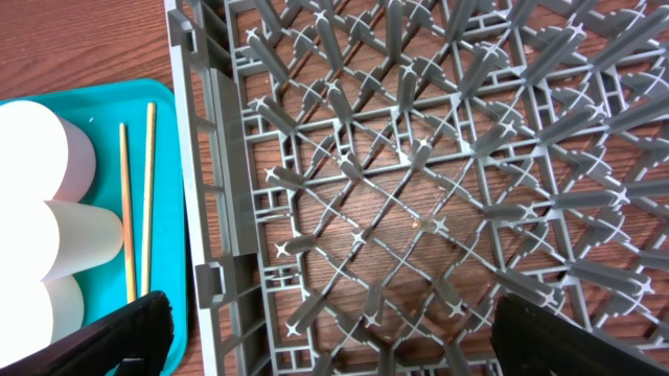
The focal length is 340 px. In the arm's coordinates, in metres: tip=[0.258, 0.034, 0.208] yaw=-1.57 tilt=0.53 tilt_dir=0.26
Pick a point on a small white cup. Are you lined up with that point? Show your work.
Small white cup: pixel (47, 155)
Where the gripper would land: (368, 245)
Gap right in the image ≈ -0.304 m
Gap up in the image ≈ 0.083 m
Image right, in the arm's axes = (cos(yaw), sin(yaw)) = (cos(-1.57), sin(-1.57)) = (0.001, -1.000)
Image up, in the arm's axes = (-sin(yaw), cos(yaw)) = (1.000, 0.001)
Move = gap right × image right + gap up × image up = -0.304 × (0.001, -1.000) + 0.083 × (1.000, 0.001) = (0.083, 0.304) m
Target = tip + move = (0.258, 0.034) + (0.083, 0.304) = (0.341, 0.338) m
Length of the move = √(0.083² + 0.304²) = 0.315 m
Lined up (within 0.02 m)? 0.315 ≥ 0.02, so no
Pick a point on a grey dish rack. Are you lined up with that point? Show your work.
Grey dish rack: pixel (521, 63)
Where the gripper would land: (368, 245)
Gap right in the image ≈ 0.131 m
Gap up in the image ≈ 0.156 m
Image right, in the arm's axes = (cos(yaw), sin(yaw)) = (cos(-1.57), sin(-1.57)) = (0.001, -1.000)
Image up, in the arm's axes = (-sin(yaw), cos(yaw)) = (1.000, 0.001)
Move = gap right × image right + gap up × image up = 0.131 × (0.001, -1.000) + 0.156 × (1.000, 0.001) = (0.156, -0.131) m
Target = tip + move = (0.258, 0.034) + (0.156, -0.131) = (0.414, -0.097) m
Length of the move = √(0.156² + (-0.131)²) = 0.204 m
Lined up (within 0.02 m)? 0.204 ≥ 0.02, so no
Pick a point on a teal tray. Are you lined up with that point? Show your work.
Teal tray: pixel (100, 106)
Where the gripper would land: (368, 245)
Gap right in the image ≈ -0.296 m
Gap up in the image ≈ 0.147 m
Image right, in the arm's axes = (cos(yaw), sin(yaw)) = (cos(-1.57), sin(-1.57)) = (0.001, -1.000)
Image up, in the arm's axes = (-sin(yaw), cos(yaw)) = (1.000, 0.001)
Move = gap right × image right + gap up × image up = -0.296 × (0.001, -1.000) + 0.147 × (1.000, 0.001) = (0.147, 0.296) m
Target = tip + move = (0.258, 0.034) + (0.147, 0.296) = (0.405, 0.330) m
Length of the move = √(0.147² + 0.296²) = 0.330 m
Lined up (within 0.02 m)? 0.330 ≥ 0.02, so no
